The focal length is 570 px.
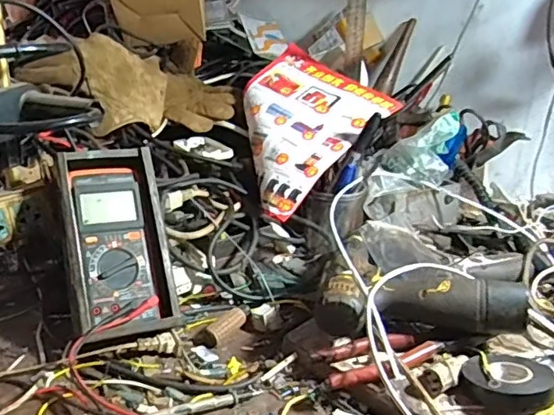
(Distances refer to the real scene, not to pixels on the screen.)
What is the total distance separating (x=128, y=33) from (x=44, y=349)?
570mm

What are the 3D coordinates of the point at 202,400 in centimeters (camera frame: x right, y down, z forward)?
(-7.0, 17.5, 51.3)

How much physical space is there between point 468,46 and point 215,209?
1.792ft

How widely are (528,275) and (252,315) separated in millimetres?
325

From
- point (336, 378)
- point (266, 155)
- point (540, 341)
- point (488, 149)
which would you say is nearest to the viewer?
point (336, 378)

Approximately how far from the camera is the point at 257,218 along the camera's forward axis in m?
0.789

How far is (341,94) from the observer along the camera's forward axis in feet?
2.856

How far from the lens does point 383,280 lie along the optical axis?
0.581m

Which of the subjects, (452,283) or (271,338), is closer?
(452,283)

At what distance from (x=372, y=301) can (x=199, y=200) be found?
1.044 ft

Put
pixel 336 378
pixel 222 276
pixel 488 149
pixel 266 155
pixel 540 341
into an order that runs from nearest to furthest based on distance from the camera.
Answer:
pixel 336 378 < pixel 540 341 < pixel 222 276 < pixel 266 155 < pixel 488 149

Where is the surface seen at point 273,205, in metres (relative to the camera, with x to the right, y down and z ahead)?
(-0.007, -0.002, 0.743)

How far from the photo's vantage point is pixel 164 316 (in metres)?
0.603

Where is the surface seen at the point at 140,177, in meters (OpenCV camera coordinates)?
(-0.156, -0.034, 0.633)

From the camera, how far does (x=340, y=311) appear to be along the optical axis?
1.808 ft

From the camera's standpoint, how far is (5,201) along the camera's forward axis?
590 millimetres

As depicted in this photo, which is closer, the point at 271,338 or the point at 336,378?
the point at 336,378

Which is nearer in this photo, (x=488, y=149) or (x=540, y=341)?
(x=540, y=341)

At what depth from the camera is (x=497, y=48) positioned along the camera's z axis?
3.296 feet

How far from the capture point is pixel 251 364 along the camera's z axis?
57.9 cm

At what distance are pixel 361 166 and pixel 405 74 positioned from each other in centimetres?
37.2

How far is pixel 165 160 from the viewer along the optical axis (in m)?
0.786

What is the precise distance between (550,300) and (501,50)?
0.490m
